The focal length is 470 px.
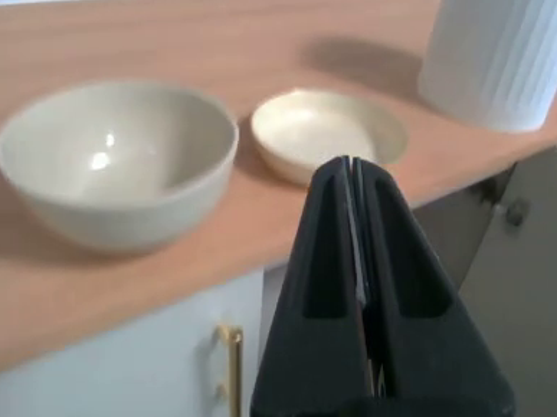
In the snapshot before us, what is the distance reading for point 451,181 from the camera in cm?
43.4

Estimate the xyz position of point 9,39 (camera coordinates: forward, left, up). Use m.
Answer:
(0.595, 0.327, 0.207)

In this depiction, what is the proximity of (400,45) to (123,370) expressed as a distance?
57.7 centimetres

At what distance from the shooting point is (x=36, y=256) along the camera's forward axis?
0.33m

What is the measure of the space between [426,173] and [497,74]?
0.15m

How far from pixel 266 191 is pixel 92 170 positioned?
0.14 m

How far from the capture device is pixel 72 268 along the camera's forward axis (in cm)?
32.7

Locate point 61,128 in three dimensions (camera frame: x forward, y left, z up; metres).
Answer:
(0.351, 0.156, 0.058)

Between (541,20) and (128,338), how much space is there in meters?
0.47

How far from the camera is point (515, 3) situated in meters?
0.44

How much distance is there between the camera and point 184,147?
37.8 centimetres

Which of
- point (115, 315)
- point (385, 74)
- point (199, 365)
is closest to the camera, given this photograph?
point (115, 315)

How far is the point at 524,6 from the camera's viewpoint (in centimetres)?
43.9

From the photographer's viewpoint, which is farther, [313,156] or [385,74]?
[385,74]

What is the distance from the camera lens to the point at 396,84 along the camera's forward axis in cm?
58.6

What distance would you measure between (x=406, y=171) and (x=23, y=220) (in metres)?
0.32

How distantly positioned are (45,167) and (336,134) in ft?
0.86

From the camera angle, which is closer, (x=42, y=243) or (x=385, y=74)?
(x=42, y=243)

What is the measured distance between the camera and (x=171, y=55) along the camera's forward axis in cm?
59.3

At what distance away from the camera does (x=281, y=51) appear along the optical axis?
25.15 inches

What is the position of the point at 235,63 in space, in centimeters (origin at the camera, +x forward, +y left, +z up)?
(58.9, 5.3, 18.1)

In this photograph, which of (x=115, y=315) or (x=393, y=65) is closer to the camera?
(x=115, y=315)

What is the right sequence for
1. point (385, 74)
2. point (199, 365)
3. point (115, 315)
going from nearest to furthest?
point (115, 315), point (199, 365), point (385, 74)
